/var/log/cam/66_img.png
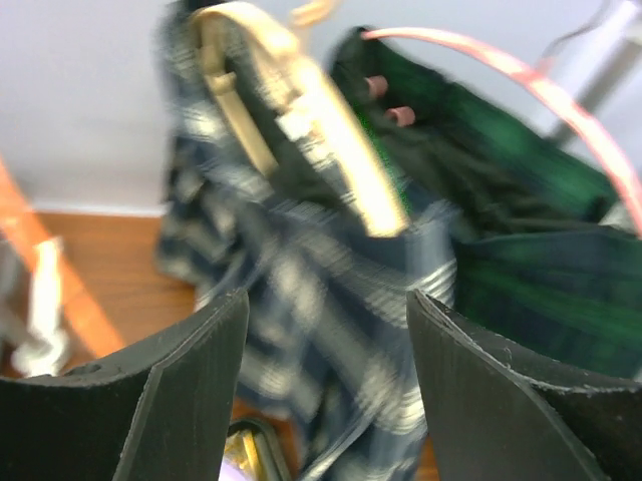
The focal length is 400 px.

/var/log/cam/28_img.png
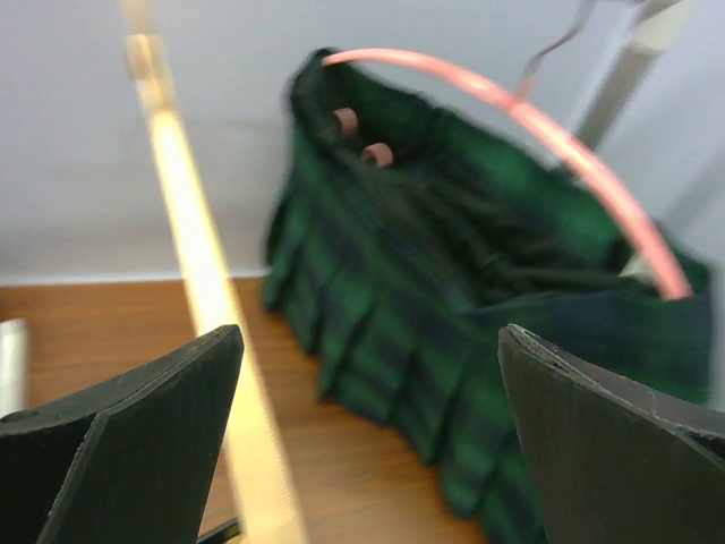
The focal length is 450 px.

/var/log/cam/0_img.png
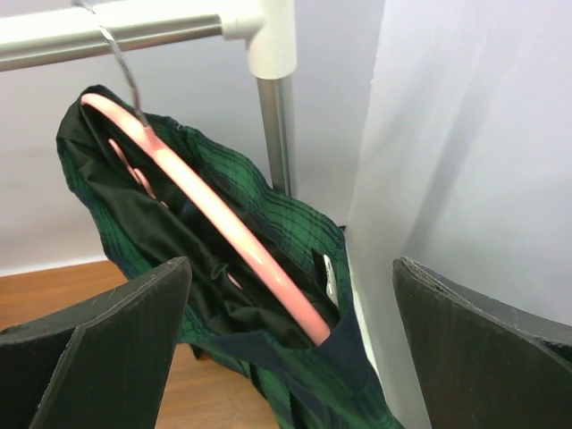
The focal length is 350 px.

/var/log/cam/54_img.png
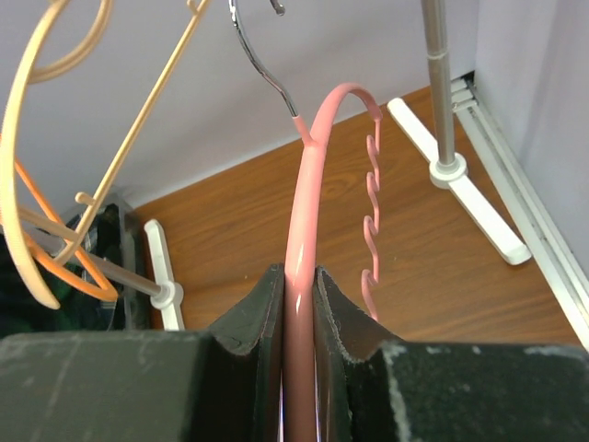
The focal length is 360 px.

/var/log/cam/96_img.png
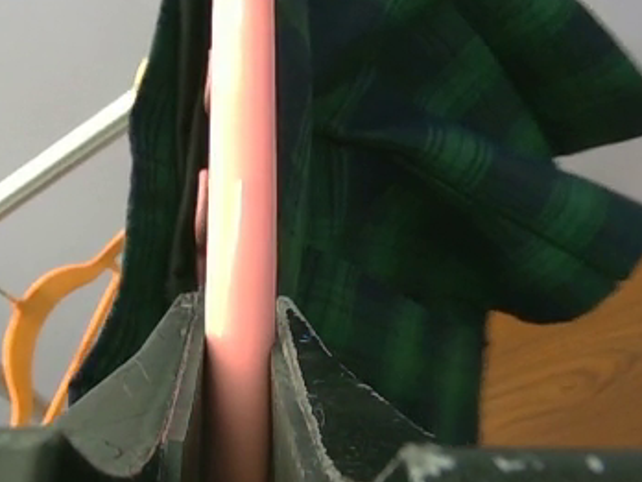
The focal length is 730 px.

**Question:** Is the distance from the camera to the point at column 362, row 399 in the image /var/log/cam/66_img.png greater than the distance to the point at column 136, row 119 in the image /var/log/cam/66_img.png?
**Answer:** No

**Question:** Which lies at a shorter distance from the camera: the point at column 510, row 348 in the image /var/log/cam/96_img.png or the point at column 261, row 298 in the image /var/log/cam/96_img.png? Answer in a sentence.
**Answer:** Depth-wise, of the point at column 510, row 348 in the image /var/log/cam/96_img.png and the point at column 261, row 298 in the image /var/log/cam/96_img.png, the nearer is the point at column 261, row 298 in the image /var/log/cam/96_img.png.

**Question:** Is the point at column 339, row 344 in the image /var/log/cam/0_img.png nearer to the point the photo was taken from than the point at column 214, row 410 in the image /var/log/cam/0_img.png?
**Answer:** Yes

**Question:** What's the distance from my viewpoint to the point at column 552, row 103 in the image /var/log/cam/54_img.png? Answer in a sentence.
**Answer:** The point at column 552, row 103 in the image /var/log/cam/54_img.png has a depth from the camera of 46.2 centimeters.

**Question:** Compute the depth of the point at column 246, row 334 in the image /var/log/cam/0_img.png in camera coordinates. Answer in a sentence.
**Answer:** Along the camera's viewing axis, the point at column 246, row 334 in the image /var/log/cam/0_img.png is 19.5 centimeters out.

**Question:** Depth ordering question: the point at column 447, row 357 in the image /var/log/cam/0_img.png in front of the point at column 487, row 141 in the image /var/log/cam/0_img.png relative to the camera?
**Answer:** Yes

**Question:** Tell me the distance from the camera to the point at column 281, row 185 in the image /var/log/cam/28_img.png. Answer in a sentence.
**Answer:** Relative to the camera, the point at column 281, row 185 in the image /var/log/cam/28_img.png sits at a depth of 60.4 centimeters.

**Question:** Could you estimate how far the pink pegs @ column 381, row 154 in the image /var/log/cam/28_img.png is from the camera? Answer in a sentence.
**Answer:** The pink pegs @ column 381, row 154 in the image /var/log/cam/28_img.png sits 38.5 centimeters from the camera.

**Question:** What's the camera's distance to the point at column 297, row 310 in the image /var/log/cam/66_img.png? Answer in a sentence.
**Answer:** The point at column 297, row 310 in the image /var/log/cam/66_img.png is at a depth of 31.8 centimeters.

